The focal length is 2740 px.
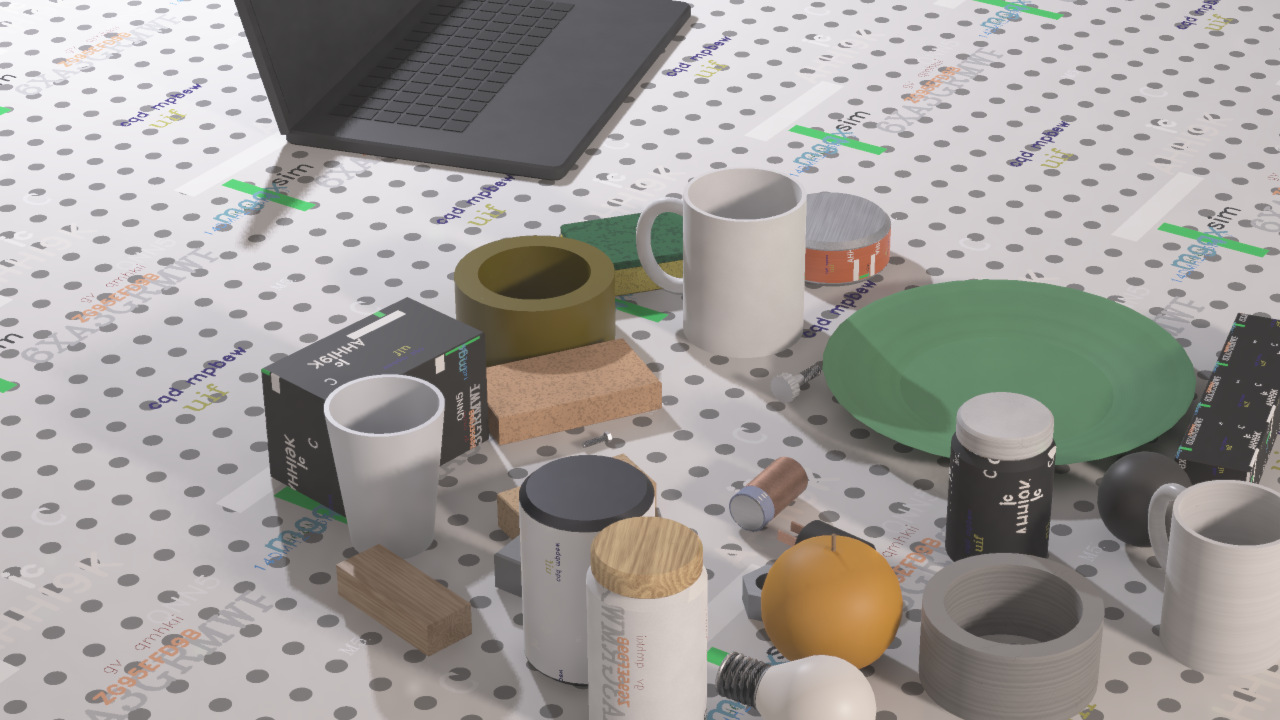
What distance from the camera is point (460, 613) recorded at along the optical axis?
5.077 ft

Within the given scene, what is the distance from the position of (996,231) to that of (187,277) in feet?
1.905

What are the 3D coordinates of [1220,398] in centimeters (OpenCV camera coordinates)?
(36.2, 2.4, 170.8)

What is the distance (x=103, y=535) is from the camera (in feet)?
5.417

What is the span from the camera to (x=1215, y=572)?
4.889ft

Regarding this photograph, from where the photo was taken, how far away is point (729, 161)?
2089mm

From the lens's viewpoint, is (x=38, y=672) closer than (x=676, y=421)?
Yes

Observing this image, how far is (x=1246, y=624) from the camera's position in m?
1.503

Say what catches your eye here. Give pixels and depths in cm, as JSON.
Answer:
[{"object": "can", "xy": [844, 239], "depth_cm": 190.1}]

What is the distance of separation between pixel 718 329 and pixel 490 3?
604mm

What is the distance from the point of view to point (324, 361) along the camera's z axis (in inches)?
65.84

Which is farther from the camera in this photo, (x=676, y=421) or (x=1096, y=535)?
(x=676, y=421)

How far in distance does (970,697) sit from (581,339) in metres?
0.442

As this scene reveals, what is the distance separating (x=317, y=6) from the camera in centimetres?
217.1

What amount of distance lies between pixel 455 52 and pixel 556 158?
21.6 centimetres

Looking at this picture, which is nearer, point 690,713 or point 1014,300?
point 690,713

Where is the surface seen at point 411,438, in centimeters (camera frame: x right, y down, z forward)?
(-13.1, 4.5, 157.7)

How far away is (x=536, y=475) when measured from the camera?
1501 mm
